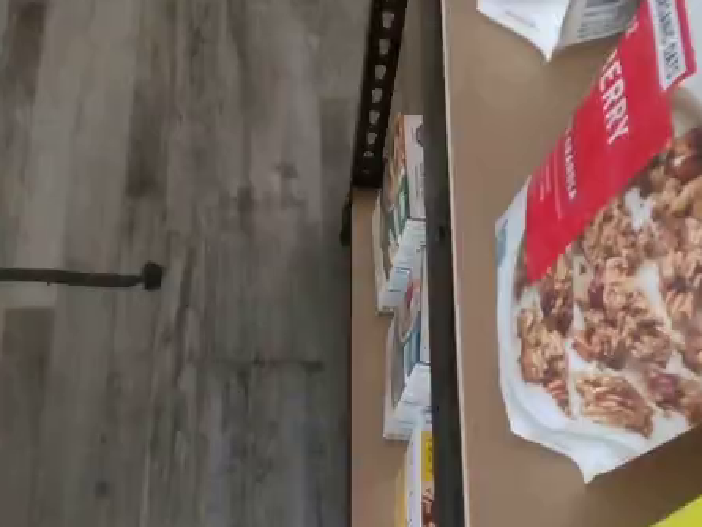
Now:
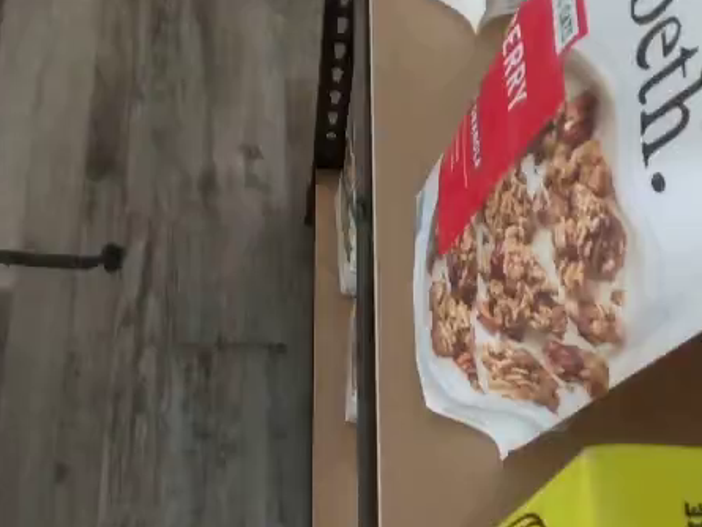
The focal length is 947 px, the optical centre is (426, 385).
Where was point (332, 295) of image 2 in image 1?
[369, 313]
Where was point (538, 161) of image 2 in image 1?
[645, 194]
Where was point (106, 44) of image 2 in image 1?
[144, 66]
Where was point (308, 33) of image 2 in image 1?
[342, 55]
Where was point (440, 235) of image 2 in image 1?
[530, 264]
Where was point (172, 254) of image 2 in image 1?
[211, 273]
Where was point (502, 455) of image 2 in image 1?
[586, 479]
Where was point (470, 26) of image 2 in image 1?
[542, 54]
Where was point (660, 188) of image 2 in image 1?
out of view
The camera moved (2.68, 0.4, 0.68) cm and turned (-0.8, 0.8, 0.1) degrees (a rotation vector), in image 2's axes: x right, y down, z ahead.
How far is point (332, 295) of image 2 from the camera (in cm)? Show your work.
Match in image 1: (369, 313)
Lens distortion: small
Without the rotation = (369, 313) rotated by (0.8, -0.8, -0.1) degrees = (356, 300)
Parallax in x = 356 − 332 = 24 px
Pixels from centre = 356 − 426 = -70 px
Depth = (focal length × move right − pixels from centre × move ahead) / parallax = (947 × 2.68 − (-70) × 0.68) / 24 = (2537.96 − (-47.6)) / 24 = 2585.56 / 24 = 107.7 cm
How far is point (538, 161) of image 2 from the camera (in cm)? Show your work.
Match in image 1: (645, 194)
Lens distortion: small
Without the rotation = (645, 194) rotated by (0.8, -0.8, -0.1) degrees = (631, 180)
Parallax in x = 631 − 538 = 93 px
Pixels from centre = 631 − 426 = 205 px
Depth = (focal length × move right − pixels from centre × move ahead) / parallax = (947 × 2.68 − 205 × 0.68) / 93 = (2537.96 − 139.4) / 93 = 2398.56 / 93 = 25.8 cm
